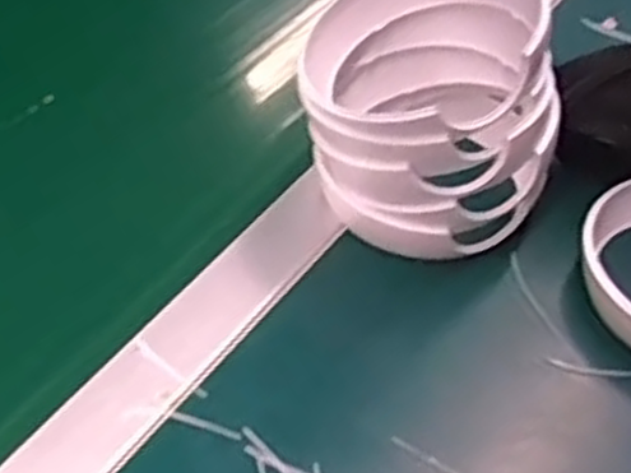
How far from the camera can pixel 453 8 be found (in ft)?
1.64

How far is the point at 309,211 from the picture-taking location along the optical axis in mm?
528

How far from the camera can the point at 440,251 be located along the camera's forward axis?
48.3 centimetres

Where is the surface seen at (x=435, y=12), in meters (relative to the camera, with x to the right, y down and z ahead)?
(0.061, -0.115, 0.505)

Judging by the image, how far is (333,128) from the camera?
45.7 centimetres

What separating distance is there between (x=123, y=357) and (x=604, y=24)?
1.297 feet

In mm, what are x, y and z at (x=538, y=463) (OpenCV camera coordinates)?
(92, 94, 414)

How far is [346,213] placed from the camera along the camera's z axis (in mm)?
498

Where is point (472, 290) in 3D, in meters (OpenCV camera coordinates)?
(0.077, 0.026, 0.491)

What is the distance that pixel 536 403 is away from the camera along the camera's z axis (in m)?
0.44

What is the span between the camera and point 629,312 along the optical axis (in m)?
0.44

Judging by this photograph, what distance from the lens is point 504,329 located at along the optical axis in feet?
1.55

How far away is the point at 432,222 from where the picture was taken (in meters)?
0.47

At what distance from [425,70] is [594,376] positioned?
0.19 meters
